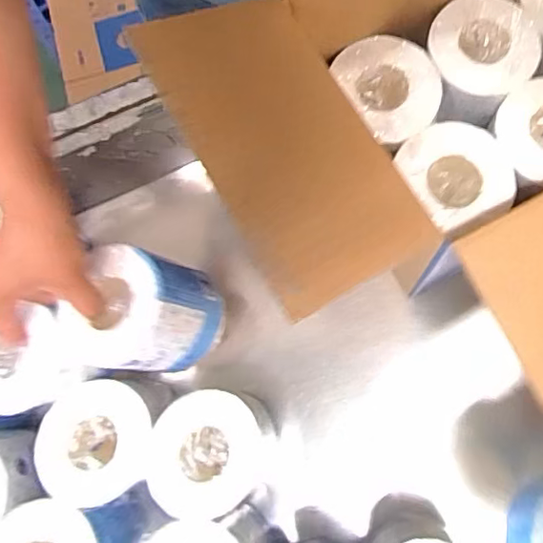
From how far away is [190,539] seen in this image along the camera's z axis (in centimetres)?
51.8

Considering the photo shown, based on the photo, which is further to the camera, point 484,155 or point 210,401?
point 210,401

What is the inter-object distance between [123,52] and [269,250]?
1445mm

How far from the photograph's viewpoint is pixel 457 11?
0.43 meters

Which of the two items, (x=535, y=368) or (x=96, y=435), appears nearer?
(x=535, y=368)

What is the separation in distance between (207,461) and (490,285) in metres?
0.32

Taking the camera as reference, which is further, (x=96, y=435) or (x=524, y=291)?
(x=96, y=435)

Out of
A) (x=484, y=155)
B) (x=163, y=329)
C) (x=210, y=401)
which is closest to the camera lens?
(x=484, y=155)

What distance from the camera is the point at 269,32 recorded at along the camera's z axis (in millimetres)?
324

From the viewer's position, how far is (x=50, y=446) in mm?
555

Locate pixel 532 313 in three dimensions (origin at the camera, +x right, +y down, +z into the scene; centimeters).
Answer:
(14.5, 2.3, 29.9)

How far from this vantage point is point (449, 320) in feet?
1.95

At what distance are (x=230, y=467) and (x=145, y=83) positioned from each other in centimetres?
35.6

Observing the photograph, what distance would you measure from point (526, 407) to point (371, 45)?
0.60 metres

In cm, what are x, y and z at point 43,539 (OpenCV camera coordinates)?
(-17.5, 20.6, 54.0)

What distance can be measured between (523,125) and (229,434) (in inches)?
14.40

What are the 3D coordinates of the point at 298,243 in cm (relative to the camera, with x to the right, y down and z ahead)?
(1.5, -1.6, 28.7)

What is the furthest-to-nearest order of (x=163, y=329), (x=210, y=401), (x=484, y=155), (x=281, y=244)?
(x=210, y=401)
(x=163, y=329)
(x=484, y=155)
(x=281, y=244)

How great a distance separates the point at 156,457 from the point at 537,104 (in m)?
0.44

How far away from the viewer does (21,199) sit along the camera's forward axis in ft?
1.43

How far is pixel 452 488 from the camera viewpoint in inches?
26.72

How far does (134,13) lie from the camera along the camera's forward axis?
1.54 m

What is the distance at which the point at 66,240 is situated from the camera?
46.6 cm
